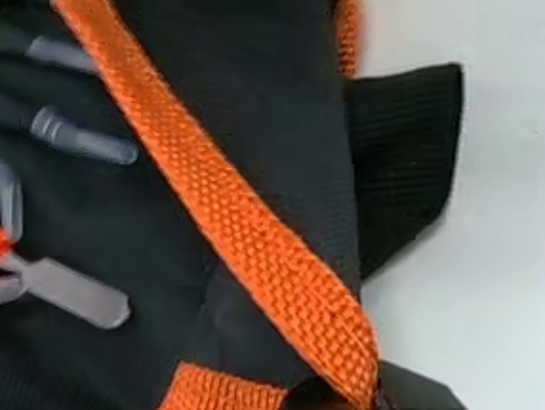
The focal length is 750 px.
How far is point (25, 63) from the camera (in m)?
0.156
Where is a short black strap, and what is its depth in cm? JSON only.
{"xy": [412, 164], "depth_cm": 12.2}
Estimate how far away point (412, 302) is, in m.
0.119
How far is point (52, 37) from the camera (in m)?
0.154
